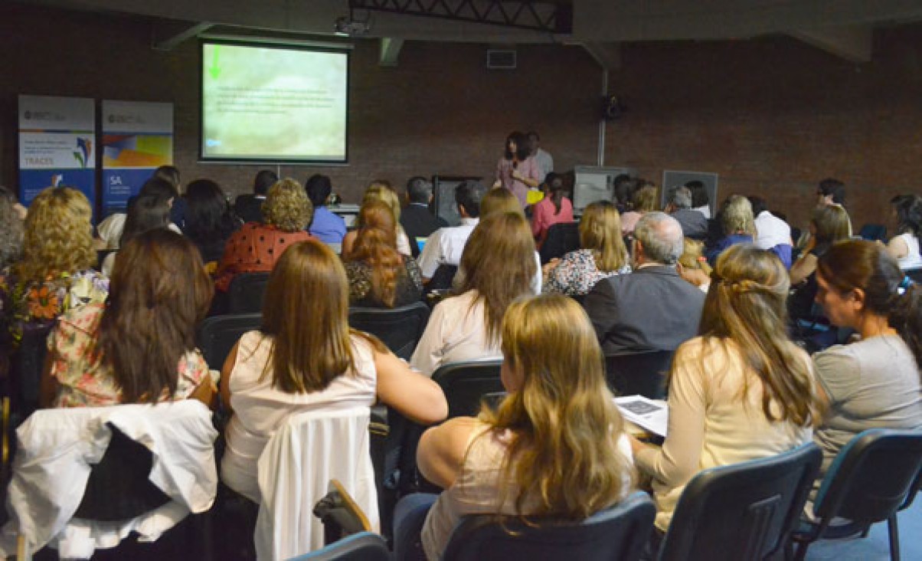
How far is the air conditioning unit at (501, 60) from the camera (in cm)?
1224.2
